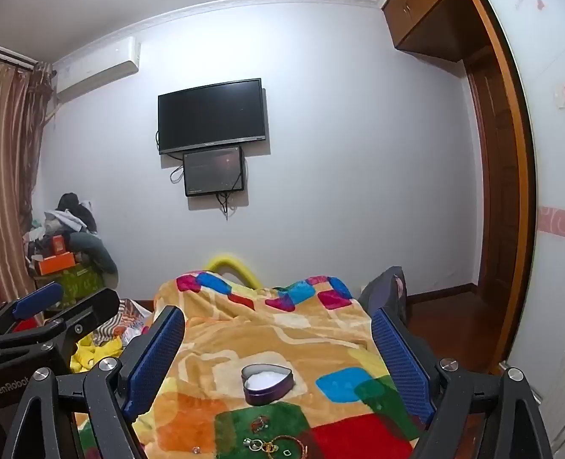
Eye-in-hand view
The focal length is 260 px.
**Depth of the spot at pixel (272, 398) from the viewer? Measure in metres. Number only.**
0.39

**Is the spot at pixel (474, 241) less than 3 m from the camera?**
Yes

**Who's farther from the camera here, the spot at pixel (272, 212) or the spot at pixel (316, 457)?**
spot at pixel (272, 212)

